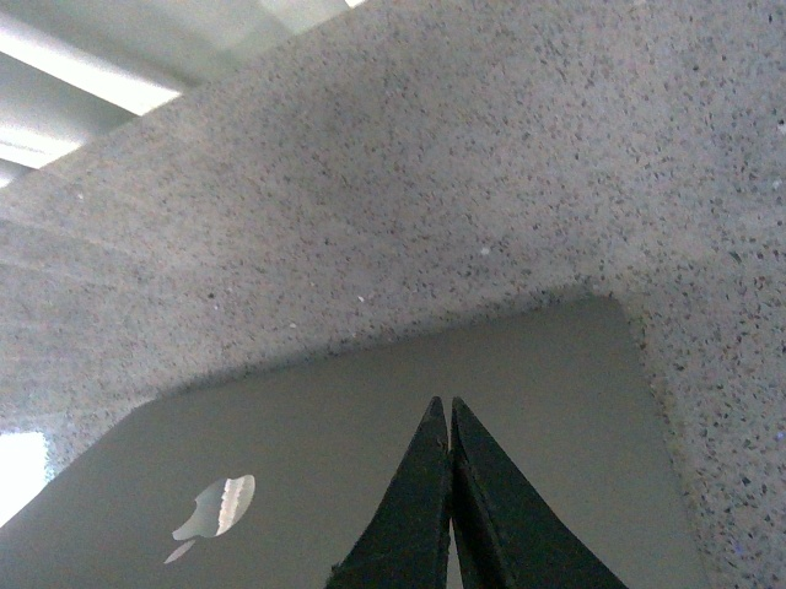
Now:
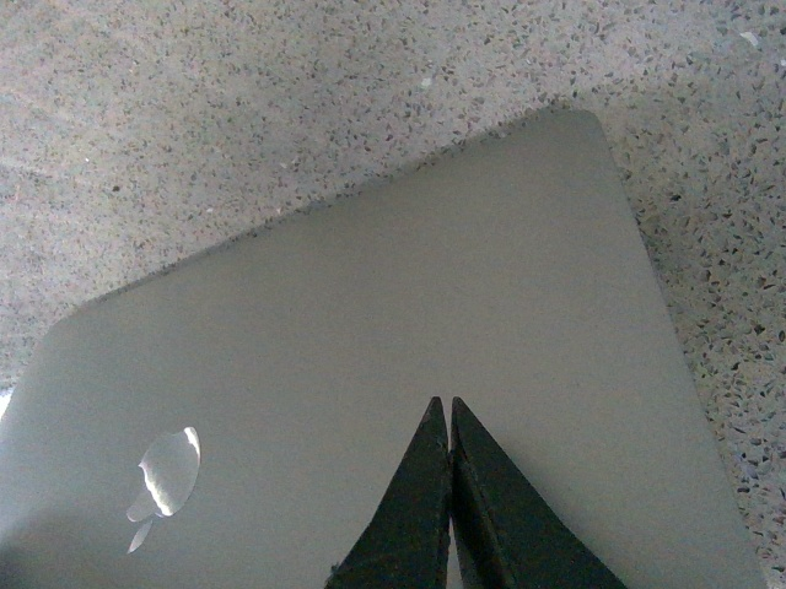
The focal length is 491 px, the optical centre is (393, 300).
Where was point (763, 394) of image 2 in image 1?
[751, 536]
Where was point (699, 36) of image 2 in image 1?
[698, 249]
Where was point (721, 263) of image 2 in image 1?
[715, 424]
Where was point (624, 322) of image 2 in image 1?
[638, 466]
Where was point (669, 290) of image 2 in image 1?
[675, 441]
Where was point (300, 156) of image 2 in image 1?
[375, 293]
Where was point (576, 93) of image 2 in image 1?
[604, 277]
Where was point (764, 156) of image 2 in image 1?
[747, 346]
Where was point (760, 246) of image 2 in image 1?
[746, 414]
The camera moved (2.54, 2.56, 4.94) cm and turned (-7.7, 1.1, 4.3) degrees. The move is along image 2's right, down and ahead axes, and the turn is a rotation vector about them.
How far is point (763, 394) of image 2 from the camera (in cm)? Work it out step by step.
Same point in image 1: (751, 536)
Lens distortion: small
With the camera's turn undone = (751, 536) rotated by (7.7, -1.1, -4.3) degrees = (733, 432)
Disparity in y = 432 - 394 = 38 px
Pixels from centre = 432 - 300 = 132 px
Depth = (focal length * move down - pixels from centre * move ahead) / disparity = (491 * 2.56 - 132 * 4.94) / 38 = (1256.96 - 652.08) / 38 = 604.88 / 38 = 15.9 cm
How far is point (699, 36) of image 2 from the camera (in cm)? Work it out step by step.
Same point in image 1: (698, 249)
Lens distortion: small
With the camera's turn undone = (698, 249) rotated by (7.7, -1.1, -4.3) degrees = (686, 159)
Disparity in y = 159 - 36 = 123 px
Pixels from centre = 159 - 300 = -141 px
Depth = (focal length * move down - pixels from centre * move ahead) / disparity = (491 * 2.56 - (-141) * 4.94) / 123 = (1256.96 - (-696.54)) / 123 = 1953.5 / 123 = 15.9 cm
